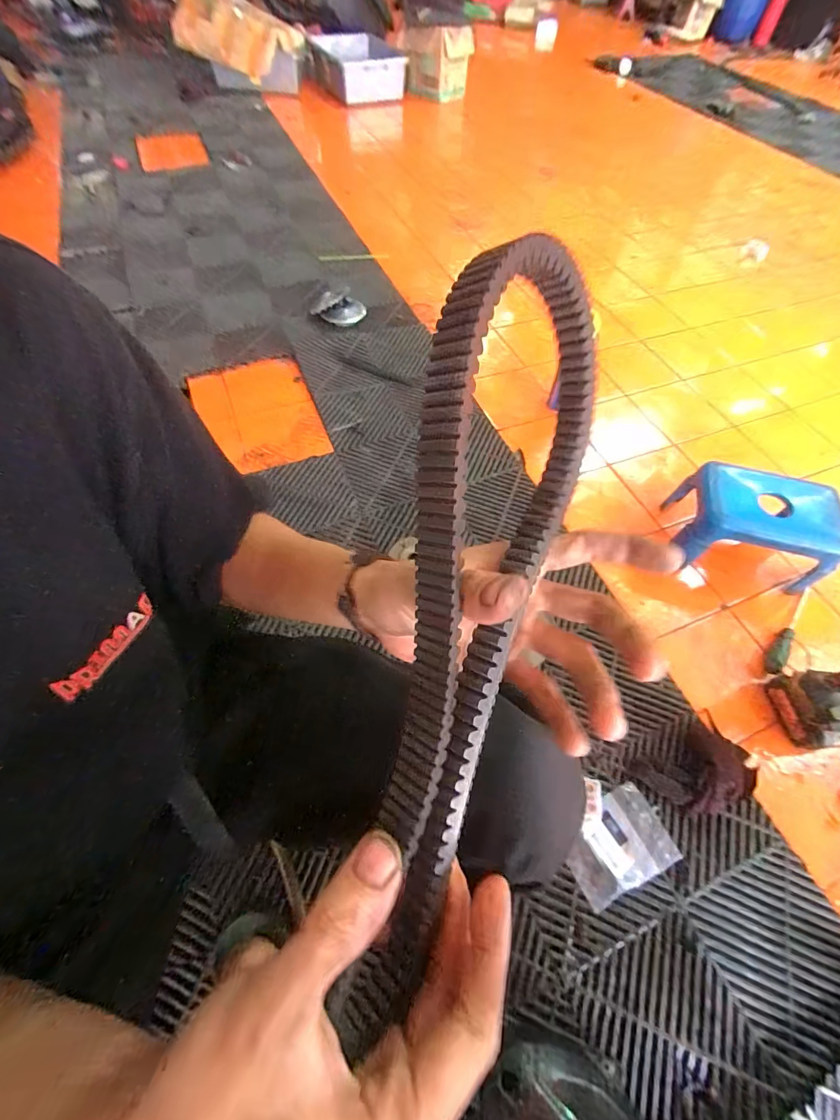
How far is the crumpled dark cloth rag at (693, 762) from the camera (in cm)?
66.1
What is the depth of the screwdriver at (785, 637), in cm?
80.0
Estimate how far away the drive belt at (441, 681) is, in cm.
19.2
